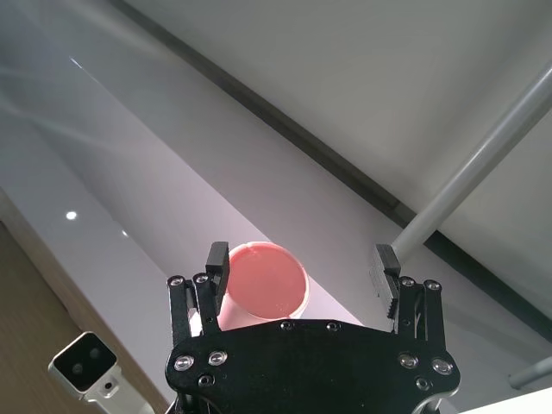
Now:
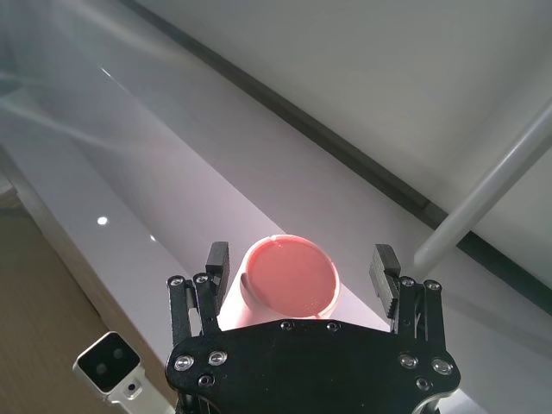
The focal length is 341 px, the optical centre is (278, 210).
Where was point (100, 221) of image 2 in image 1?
[69, 215]
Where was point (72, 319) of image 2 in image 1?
[39, 318]
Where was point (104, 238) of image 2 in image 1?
[74, 234]
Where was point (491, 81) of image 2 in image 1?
[457, 89]
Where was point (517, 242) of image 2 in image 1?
[478, 241]
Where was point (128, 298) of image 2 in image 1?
[99, 296]
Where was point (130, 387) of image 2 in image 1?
[107, 386]
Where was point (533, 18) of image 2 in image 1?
[494, 33]
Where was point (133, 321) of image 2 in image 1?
[105, 319]
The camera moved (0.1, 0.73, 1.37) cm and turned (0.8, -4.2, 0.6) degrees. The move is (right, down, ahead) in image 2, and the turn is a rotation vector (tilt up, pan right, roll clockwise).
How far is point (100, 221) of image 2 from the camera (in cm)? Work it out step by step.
Match in image 1: (69, 215)
Lens distortion: small
With the camera's turn undone = (69, 215) rotated by (-0.8, 4.2, -0.6) degrees = (102, 221)
Parallax in x = 102 - 100 = 2 px, too small to triangulate
Depth ≈ 129.3 cm
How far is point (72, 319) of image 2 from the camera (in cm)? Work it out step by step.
Match in image 1: (39, 318)
Lens distortion: small
With the camera's turn undone = (39, 318) rotated by (-0.8, 4.2, -0.6) degrees = (75, 320)
Parallax in x = 75 - 72 = 3 px, too small to triangulate
Depth ≈ 109.5 cm
